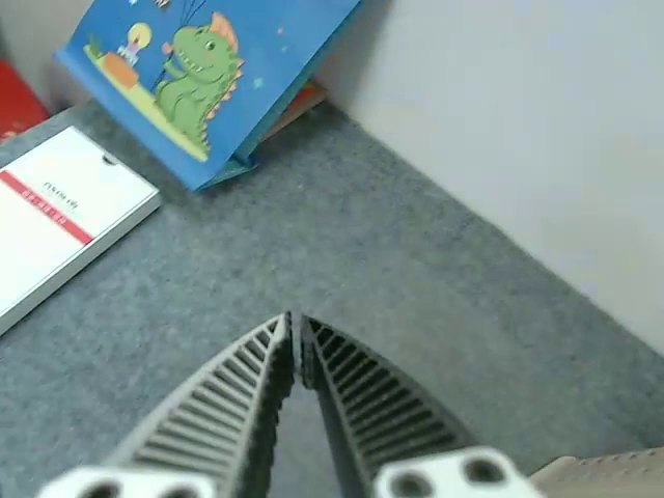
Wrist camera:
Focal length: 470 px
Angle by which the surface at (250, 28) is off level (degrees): 41
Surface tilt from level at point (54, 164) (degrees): 0
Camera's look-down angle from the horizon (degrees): 57
